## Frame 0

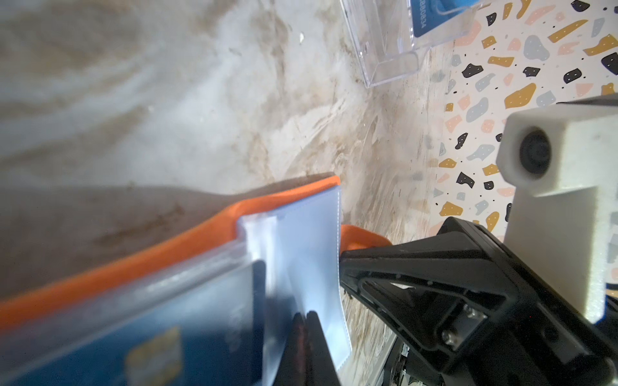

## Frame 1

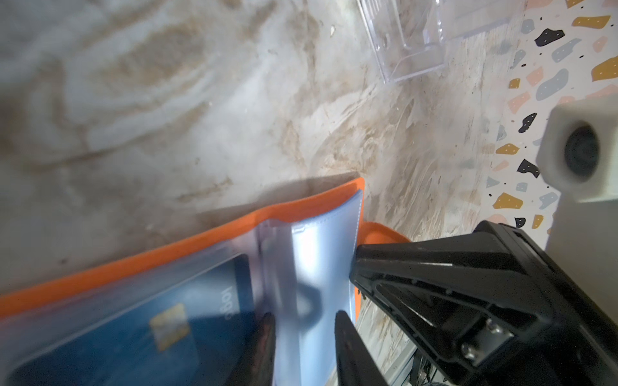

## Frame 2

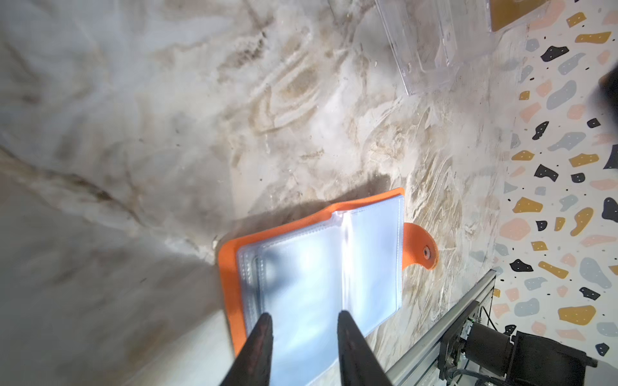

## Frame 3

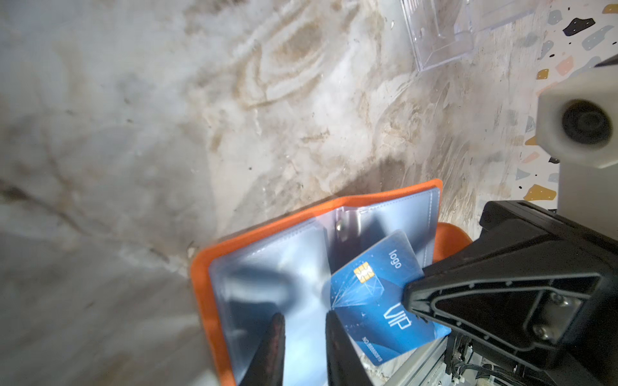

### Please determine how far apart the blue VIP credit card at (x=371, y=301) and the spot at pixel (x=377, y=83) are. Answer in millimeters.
about 117 mm

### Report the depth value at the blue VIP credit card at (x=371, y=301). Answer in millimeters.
about 120 mm

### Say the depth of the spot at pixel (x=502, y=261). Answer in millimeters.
about 111 mm

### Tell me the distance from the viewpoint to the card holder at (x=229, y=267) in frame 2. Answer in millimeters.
about 100 mm

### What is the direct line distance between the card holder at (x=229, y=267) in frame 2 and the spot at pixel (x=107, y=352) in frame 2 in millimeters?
about 48 mm

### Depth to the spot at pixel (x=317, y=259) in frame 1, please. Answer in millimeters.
about 102 mm

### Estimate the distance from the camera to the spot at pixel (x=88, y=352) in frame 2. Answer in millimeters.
about 75 mm

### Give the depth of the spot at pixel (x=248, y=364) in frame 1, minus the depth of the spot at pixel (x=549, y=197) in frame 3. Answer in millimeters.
-459 mm

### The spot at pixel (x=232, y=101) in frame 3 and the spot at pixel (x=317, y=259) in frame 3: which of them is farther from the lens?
the spot at pixel (x=317, y=259) in frame 3

